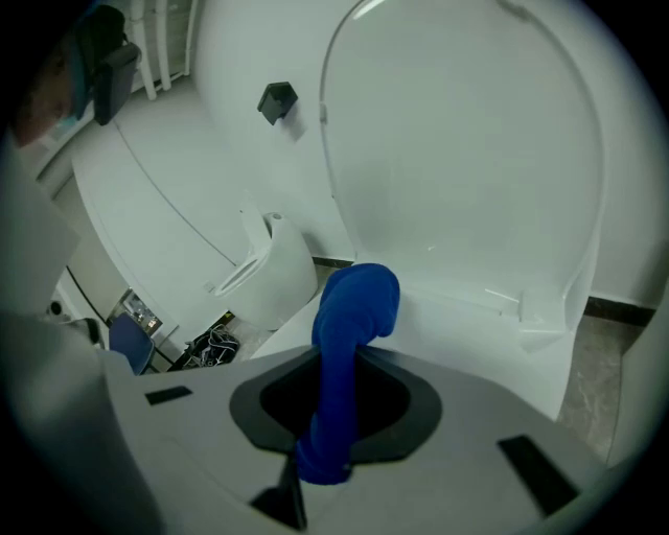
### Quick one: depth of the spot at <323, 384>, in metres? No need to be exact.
Estimated at 0.09 m.

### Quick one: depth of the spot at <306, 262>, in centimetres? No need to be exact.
Maybe 101 cm.

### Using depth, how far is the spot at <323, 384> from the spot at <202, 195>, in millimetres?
~1806 mm

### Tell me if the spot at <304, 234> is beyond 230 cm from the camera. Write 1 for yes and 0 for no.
0

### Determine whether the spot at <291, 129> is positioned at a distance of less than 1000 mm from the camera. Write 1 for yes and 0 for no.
1

